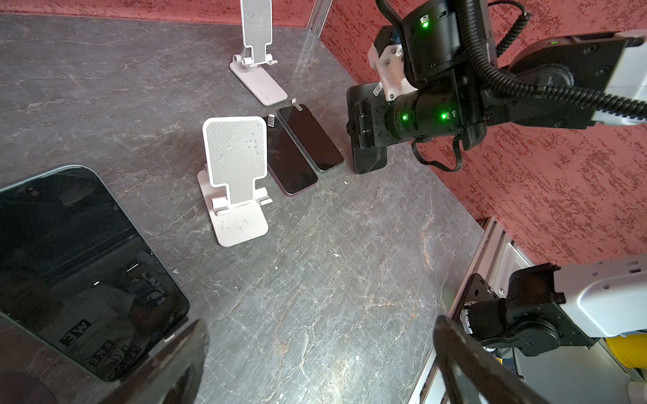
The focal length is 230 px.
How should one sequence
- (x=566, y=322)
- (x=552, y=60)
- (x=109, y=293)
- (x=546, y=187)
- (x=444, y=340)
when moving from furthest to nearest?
1. (x=546, y=187)
2. (x=566, y=322)
3. (x=552, y=60)
4. (x=109, y=293)
5. (x=444, y=340)

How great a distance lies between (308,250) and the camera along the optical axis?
1.091 ft

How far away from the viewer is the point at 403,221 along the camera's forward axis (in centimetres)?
44.7

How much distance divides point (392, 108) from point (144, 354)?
35.9 cm

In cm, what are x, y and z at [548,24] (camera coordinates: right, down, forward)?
(41.1, -29.8, 41.0)

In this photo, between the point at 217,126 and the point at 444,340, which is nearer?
the point at 444,340

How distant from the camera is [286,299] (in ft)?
0.941

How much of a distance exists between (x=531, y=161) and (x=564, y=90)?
1.393 feet

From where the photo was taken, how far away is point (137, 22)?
40.3 cm

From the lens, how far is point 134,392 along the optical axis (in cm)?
6.1

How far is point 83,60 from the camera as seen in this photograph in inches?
12.81

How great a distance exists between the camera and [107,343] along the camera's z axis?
16.4 centimetres

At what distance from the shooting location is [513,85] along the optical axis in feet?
0.618

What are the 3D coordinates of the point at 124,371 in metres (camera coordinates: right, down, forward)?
(-0.153, 0.126, 0.177)

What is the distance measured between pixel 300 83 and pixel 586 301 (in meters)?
0.558

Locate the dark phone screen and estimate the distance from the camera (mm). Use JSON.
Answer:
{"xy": [84, 270], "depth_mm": 148}

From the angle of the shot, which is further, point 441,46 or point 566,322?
point 566,322

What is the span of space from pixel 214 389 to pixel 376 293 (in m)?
0.229
